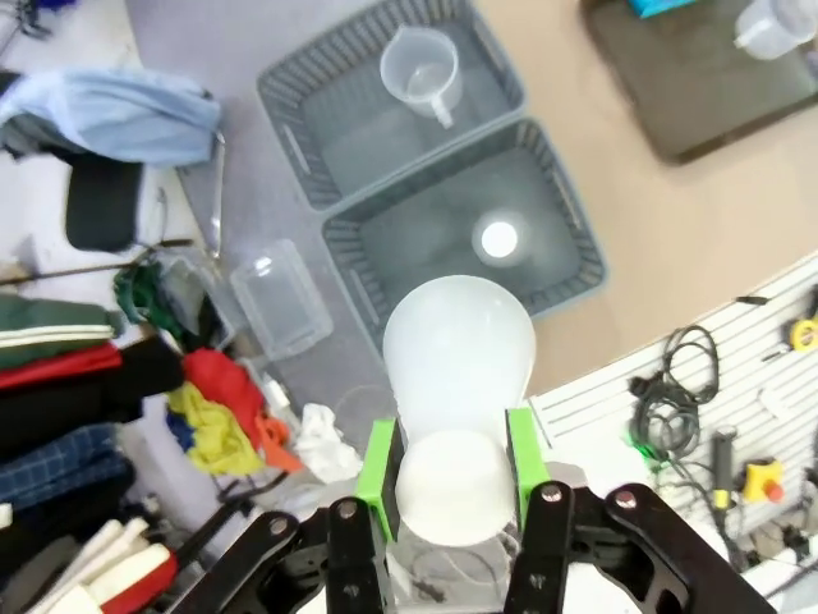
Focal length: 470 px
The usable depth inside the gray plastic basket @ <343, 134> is 11.0 cm.
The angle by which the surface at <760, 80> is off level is 1°.
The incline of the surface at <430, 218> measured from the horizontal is 1°.
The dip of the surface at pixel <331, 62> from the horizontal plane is 87°.
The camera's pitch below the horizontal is 74°.
